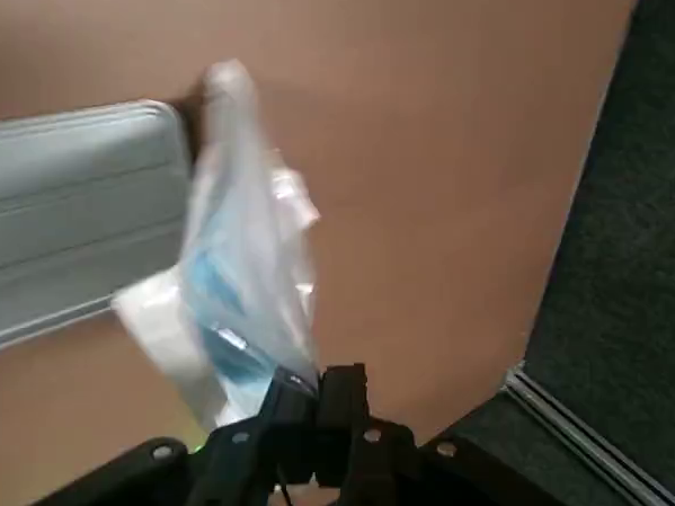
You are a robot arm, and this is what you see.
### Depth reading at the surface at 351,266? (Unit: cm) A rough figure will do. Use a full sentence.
The distance from the camera to the surface at 351,266 comes out to 44 centimetres.

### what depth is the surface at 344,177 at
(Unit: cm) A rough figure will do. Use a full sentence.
The camera sees the surface at 344,177 at a depth of 38 centimetres.

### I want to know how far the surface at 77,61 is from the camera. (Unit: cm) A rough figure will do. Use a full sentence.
As far as I can tell, the surface at 77,61 is 24 centimetres from the camera.

